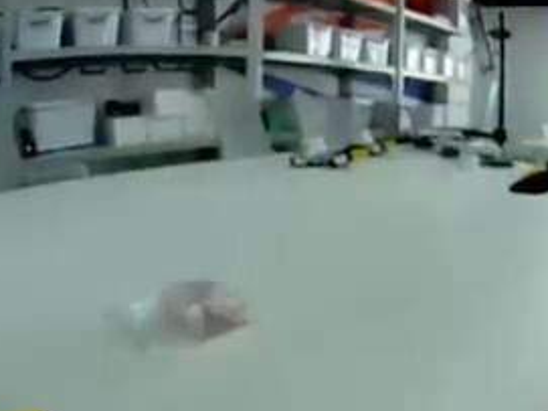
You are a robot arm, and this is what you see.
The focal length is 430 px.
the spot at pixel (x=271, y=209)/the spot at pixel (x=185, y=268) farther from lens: The spot at pixel (x=271, y=209).
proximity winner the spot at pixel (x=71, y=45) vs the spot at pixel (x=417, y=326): The spot at pixel (x=417, y=326).
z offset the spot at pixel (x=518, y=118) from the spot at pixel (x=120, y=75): 2.12 meters.
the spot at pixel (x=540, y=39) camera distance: 4.37 meters.
